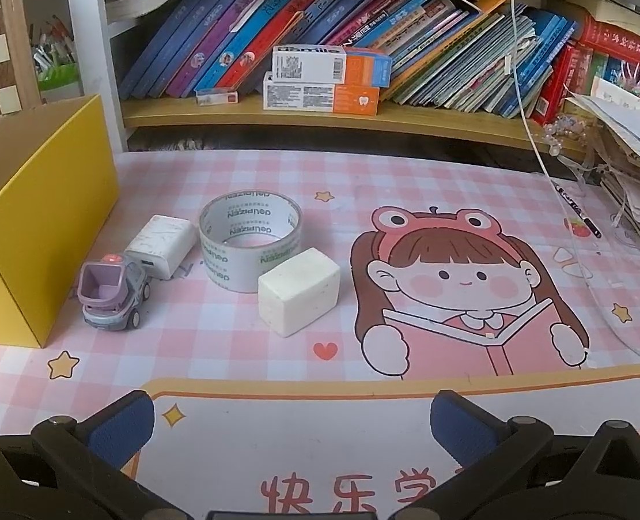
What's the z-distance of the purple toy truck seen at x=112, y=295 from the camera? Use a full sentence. The purple toy truck seen at x=112, y=295 appears at a camera distance of 26.8 centimeters.
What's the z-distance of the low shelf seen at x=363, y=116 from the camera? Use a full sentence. The low shelf seen at x=363, y=116 appears at a camera distance of 52.7 centimeters.
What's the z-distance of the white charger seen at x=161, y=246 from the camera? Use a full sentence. The white charger seen at x=161, y=246 appears at a camera distance of 32.7 centimeters.
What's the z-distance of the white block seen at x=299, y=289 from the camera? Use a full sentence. The white block seen at x=299, y=289 appears at a camera distance of 28.2 centimeters.
